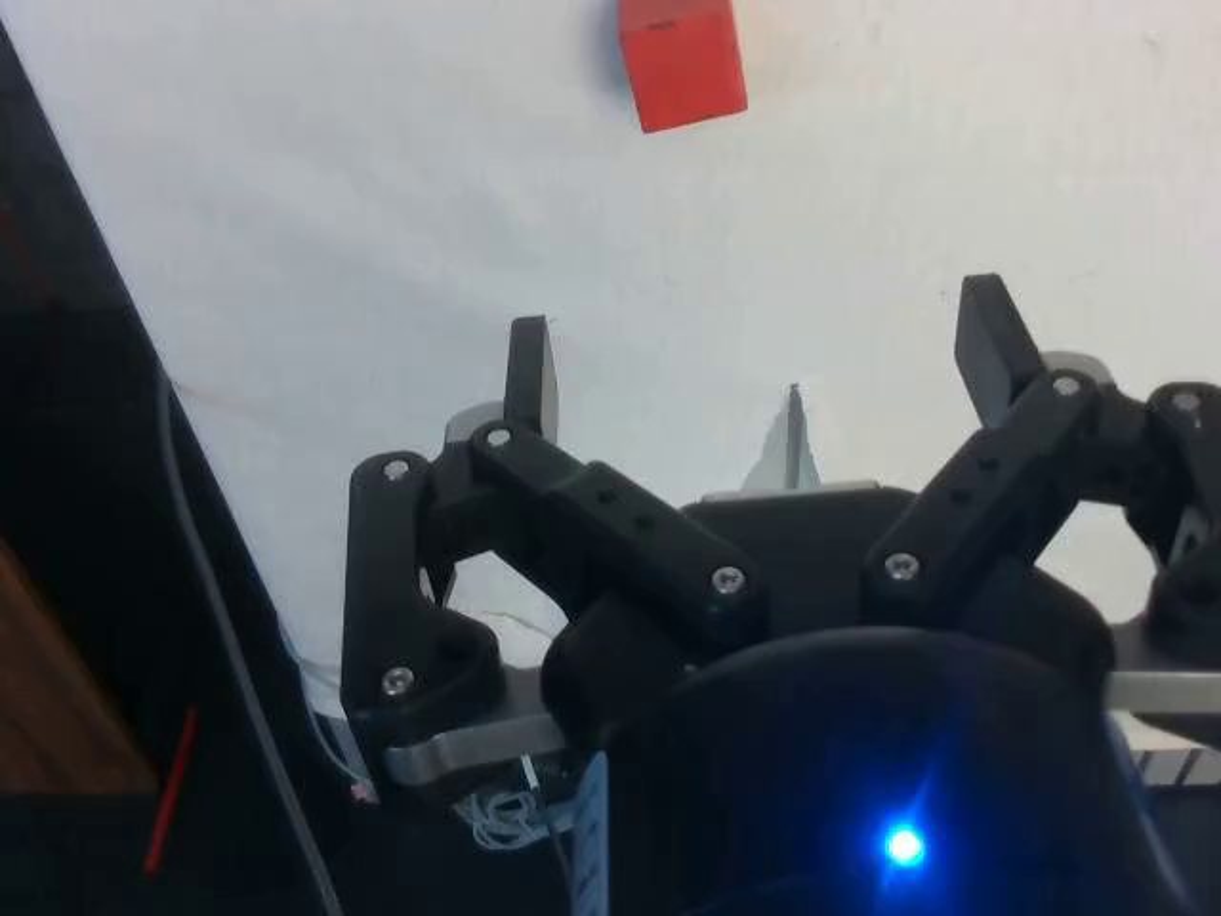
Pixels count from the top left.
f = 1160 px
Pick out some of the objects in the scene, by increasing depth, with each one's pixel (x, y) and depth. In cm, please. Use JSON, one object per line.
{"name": "red block", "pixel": [682, 58], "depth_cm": 50.2}
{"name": "coiled white cable", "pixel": [502, 821], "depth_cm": 105.8}
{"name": "red stick", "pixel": [166, 808], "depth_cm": 112.3}

